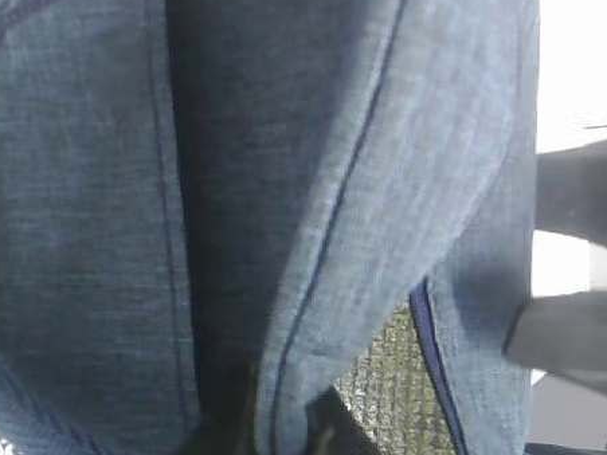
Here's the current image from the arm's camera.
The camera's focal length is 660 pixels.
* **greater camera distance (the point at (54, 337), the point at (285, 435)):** the point at (54, 337)
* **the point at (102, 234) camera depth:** 13.1 centimetres
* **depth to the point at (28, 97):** 12.9 centimetres
